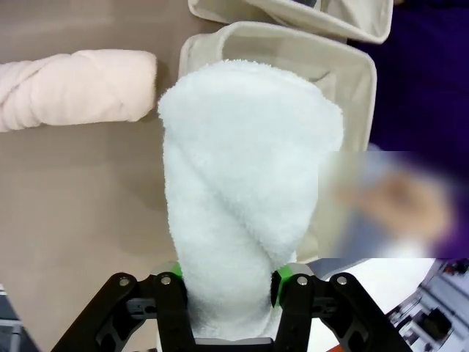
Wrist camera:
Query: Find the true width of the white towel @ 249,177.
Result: I'd put it at 6.0 cm.
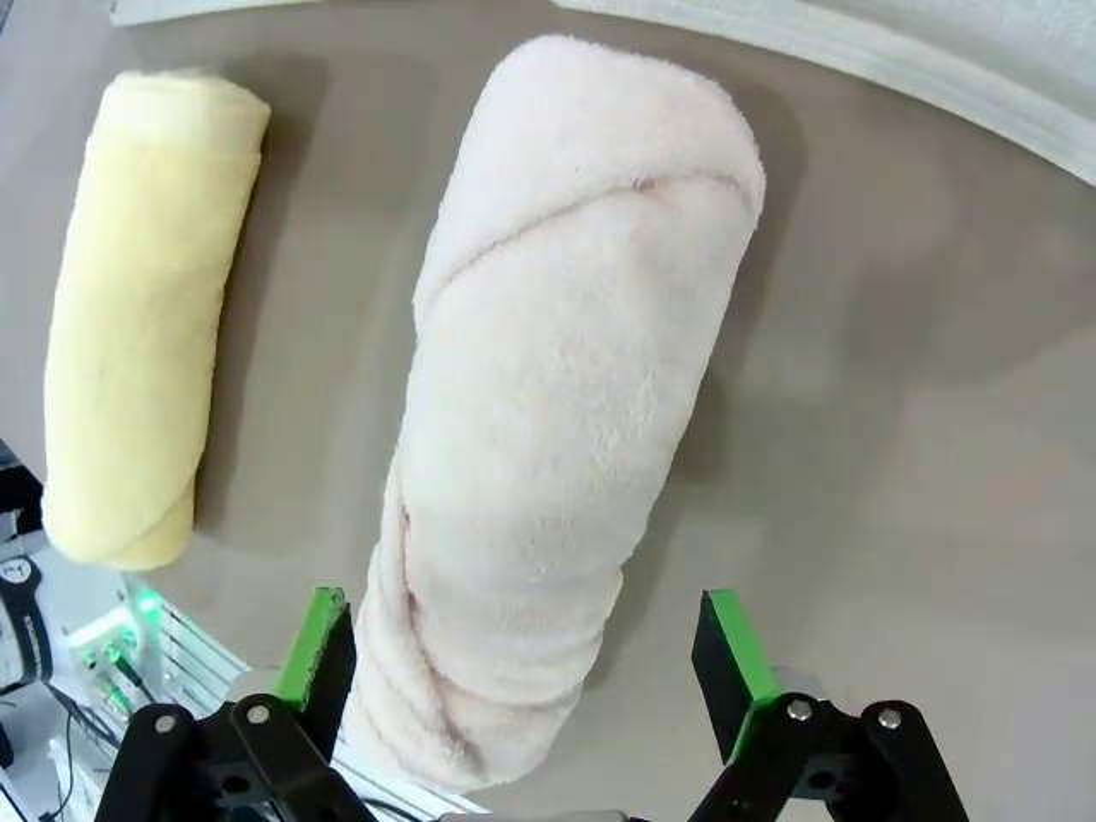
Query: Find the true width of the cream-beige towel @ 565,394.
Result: I'd put it at 6.8 cm.
